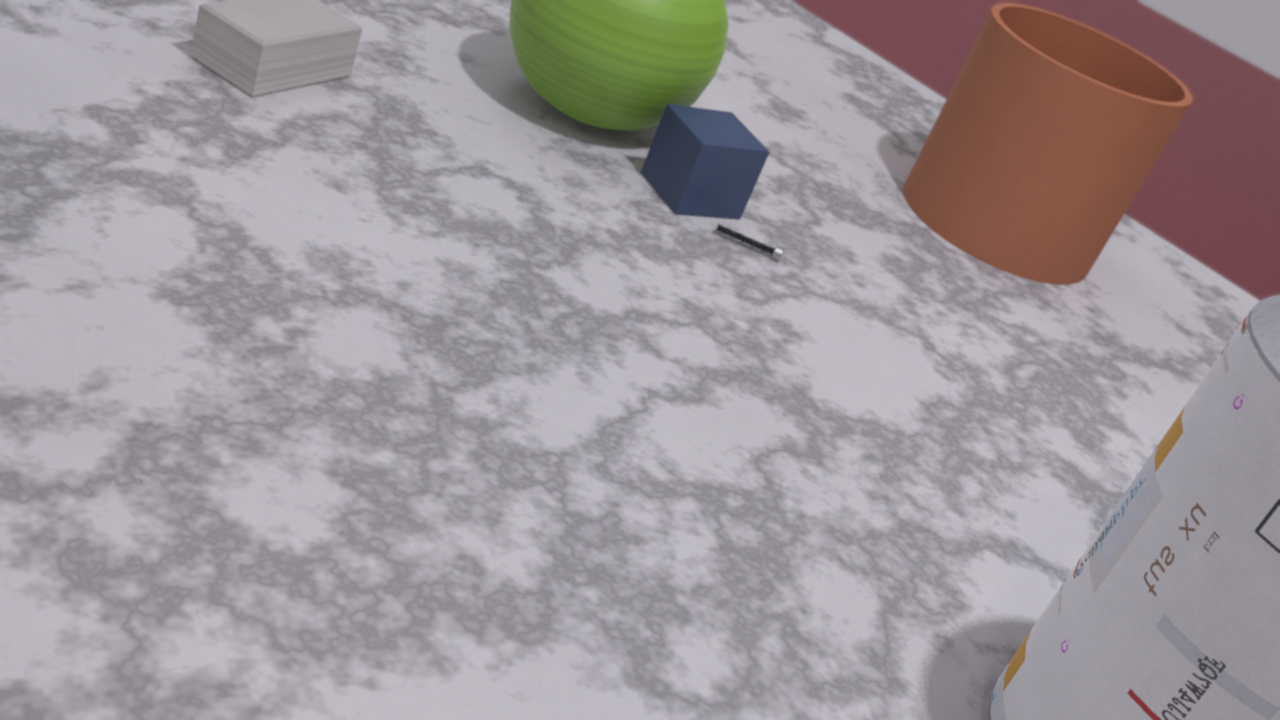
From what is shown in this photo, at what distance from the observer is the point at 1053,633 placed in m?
0.281

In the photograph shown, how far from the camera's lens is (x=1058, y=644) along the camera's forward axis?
277mm

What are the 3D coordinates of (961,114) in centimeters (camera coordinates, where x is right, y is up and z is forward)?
(11.9, 9.1, 51.2)

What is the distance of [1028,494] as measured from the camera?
1.272 feet

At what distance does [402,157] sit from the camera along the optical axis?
0.425m

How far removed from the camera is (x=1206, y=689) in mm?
246

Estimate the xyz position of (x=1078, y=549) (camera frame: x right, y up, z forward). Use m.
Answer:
(0.118, -0.051, 0.373)

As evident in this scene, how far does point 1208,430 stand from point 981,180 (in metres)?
0.270

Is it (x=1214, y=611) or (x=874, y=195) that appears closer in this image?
(x=1214, y=611)

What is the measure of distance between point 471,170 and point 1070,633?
9.43 inches

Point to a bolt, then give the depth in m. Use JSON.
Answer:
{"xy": [752, 242], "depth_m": 0.454}

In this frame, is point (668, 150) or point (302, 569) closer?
point (302, 569)

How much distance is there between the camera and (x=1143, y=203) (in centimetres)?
292.2

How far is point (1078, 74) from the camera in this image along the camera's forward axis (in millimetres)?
477

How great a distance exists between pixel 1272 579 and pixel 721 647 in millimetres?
110

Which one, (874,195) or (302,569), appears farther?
(874,195)

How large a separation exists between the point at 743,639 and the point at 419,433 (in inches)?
3.41

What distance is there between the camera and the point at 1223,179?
328.3cm

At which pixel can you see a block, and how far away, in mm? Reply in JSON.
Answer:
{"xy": [274, 43], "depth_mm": 417}
